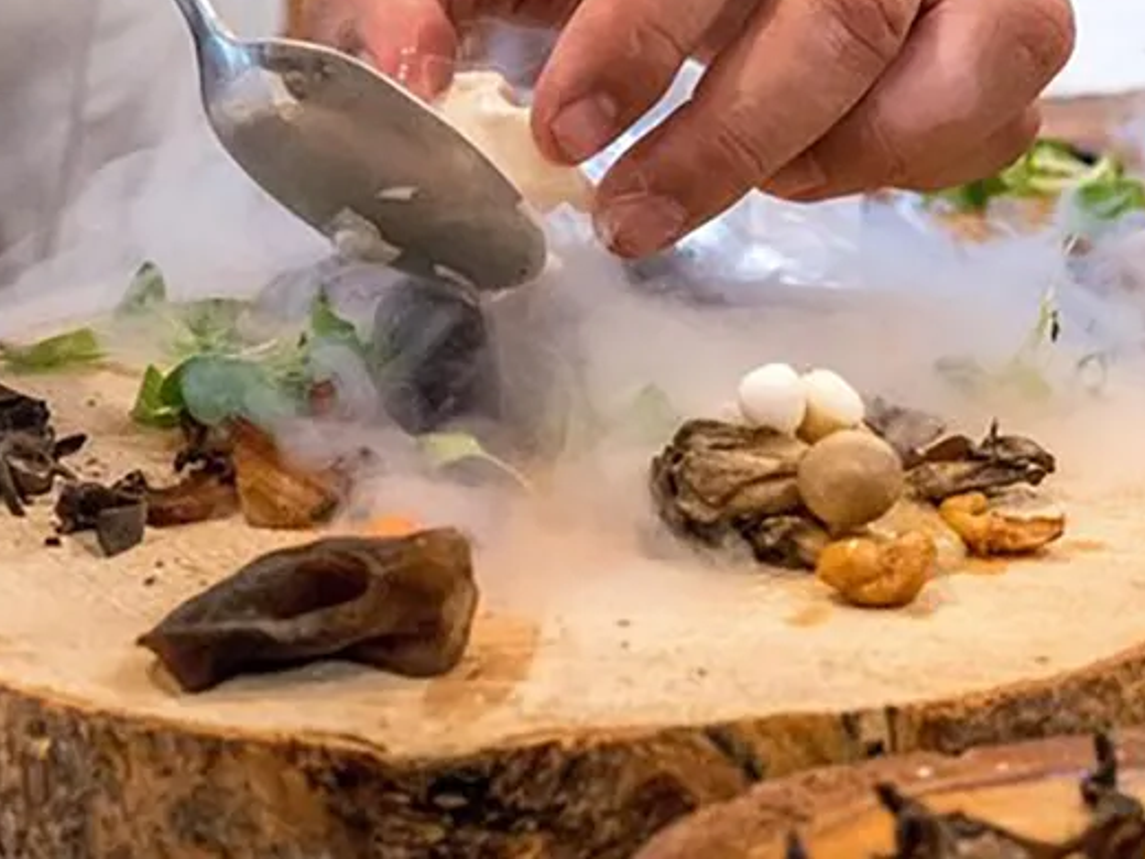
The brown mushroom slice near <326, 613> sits 779 millimeters from the camera.
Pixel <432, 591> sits 783 millimeters from the camera.
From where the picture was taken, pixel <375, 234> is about 904 millimeters away.
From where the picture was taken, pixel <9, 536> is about 847 millimeters away.
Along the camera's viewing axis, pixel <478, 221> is 894 millimeters out.
